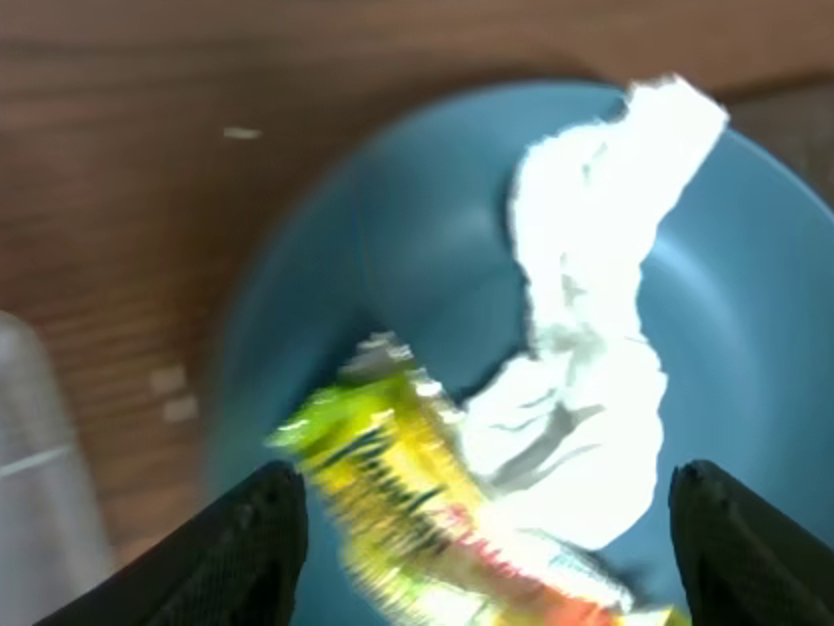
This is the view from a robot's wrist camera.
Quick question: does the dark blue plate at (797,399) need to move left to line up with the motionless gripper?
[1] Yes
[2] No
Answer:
[1] Yes
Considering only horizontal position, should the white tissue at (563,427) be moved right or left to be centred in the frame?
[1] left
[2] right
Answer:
[1] left
